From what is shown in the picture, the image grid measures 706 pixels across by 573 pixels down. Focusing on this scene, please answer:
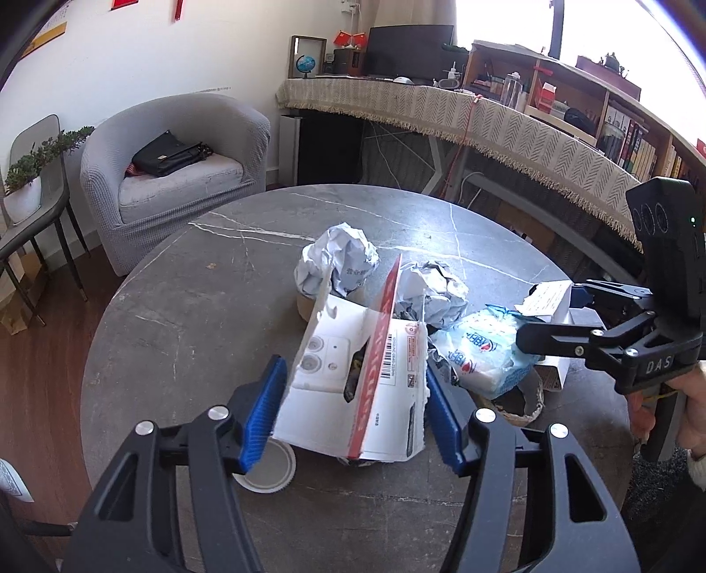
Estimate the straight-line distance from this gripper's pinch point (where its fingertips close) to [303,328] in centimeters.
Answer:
5.1

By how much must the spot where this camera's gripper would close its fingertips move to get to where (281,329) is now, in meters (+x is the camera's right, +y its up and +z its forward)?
(-0.044, 0.011, 0.037)

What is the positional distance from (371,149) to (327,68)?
2.059ft

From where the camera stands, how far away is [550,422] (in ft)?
0.425

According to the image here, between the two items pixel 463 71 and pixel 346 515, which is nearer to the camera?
pixel 346 515

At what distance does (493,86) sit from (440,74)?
348 millimetres

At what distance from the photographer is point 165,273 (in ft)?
0.621

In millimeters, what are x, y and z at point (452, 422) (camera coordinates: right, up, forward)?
(32, -41, 74)

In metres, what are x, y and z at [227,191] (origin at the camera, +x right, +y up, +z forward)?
(-0.443, 0.363, 0.855)

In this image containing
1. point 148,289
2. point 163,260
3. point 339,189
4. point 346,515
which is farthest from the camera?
point 339,189

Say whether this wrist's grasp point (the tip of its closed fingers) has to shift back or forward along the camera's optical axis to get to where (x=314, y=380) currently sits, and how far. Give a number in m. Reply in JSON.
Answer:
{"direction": "back", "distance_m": 0.026}

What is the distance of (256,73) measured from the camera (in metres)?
1.070

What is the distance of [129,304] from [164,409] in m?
0.099

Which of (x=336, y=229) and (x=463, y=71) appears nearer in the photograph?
(x=336, y=229)

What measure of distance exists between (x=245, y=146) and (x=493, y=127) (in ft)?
2.727

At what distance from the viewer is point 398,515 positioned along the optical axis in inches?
3.67

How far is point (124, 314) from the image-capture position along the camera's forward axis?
15.1cm

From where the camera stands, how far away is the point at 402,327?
11.2cm

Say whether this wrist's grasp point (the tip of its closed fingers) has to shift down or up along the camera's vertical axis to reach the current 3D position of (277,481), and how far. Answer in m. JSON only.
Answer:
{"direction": "down", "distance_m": 0.053}

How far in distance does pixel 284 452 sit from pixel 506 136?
2.870ft

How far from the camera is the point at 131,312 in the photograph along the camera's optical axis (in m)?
0.154

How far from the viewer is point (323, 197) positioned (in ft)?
1.052

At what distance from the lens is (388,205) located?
1.063ft

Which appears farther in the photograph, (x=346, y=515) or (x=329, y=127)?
(x=329, y=127)

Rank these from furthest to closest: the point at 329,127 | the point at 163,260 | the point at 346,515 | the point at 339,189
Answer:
the point at 329,127
the point at 339,189
the point at 163,260
the point at 346,515

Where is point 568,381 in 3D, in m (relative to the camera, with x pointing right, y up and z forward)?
(0.171, -0.071, 0.153)

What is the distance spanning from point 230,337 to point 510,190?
3.716 feet
